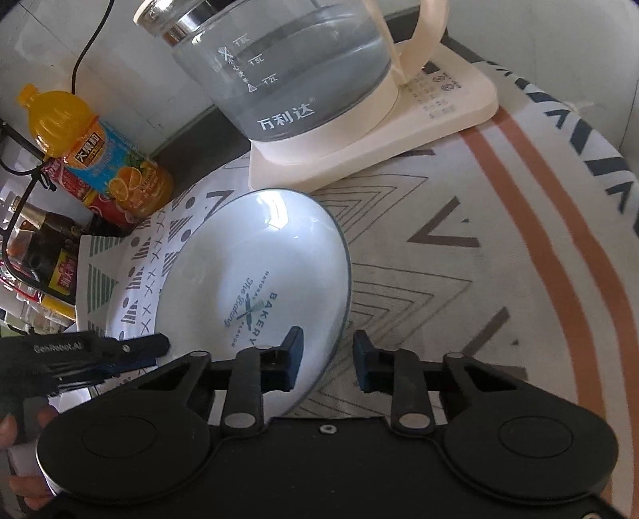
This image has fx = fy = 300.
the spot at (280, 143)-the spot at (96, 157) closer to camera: The spot at (280, 143).
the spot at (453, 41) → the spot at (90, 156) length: 46 cm.
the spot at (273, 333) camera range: 20 cm.
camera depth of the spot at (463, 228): 17 cm.
